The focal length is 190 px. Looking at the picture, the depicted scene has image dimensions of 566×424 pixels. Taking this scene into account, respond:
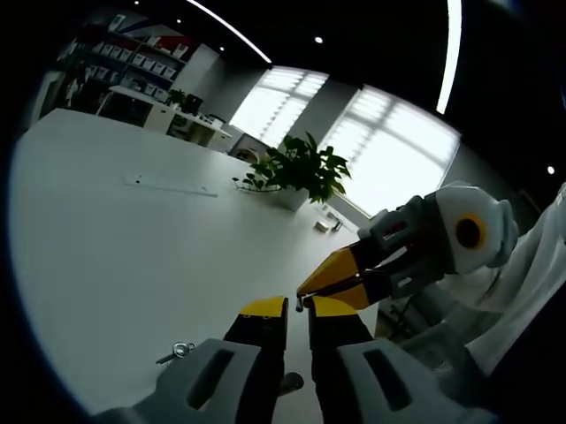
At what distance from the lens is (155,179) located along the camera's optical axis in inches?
14.59

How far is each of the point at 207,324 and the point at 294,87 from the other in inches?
156.64

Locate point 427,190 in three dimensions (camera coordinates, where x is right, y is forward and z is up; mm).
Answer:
(1725, 1991, 336)

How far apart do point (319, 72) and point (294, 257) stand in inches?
148.06

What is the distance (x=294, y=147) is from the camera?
834 mm

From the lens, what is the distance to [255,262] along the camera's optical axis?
14.41 inches

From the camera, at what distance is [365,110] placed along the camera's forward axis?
2.402 metres

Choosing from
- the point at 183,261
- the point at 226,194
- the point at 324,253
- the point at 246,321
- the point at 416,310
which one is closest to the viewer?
the point at 246,321

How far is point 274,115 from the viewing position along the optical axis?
328.0 centimetres

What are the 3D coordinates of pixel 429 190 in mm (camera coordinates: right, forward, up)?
(1749, 1979, 336)

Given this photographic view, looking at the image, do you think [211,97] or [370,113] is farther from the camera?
[211,97]

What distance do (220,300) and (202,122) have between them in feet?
10.971

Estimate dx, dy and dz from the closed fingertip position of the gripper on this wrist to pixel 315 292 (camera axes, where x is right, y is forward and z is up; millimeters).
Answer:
(11, 9, 4)

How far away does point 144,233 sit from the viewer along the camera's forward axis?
0.227m

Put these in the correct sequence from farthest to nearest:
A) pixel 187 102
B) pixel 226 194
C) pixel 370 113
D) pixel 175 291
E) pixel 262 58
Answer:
pixel 262 58 > pixel 187 102 > pixel 370 113 > pixel 226 194 > pixel 175 291

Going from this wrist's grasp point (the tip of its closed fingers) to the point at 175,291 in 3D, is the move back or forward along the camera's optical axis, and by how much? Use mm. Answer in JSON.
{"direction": "forward", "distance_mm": 76}

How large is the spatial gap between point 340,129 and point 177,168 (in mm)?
2616

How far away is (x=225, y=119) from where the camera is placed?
3982 millimetres

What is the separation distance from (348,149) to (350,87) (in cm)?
119.5

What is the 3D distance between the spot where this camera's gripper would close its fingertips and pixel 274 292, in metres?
0.222

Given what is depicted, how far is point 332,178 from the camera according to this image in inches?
32.31

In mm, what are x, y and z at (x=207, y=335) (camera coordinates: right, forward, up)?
(-103, 169, -140)

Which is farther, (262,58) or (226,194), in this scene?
(262,58)

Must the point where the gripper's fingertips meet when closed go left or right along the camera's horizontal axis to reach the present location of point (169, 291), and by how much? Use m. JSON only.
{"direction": "left", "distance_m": 0.164}

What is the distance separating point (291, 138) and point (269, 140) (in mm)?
2703

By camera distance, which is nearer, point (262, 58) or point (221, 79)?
point (262, 58)

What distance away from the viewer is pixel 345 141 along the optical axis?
2542 mm
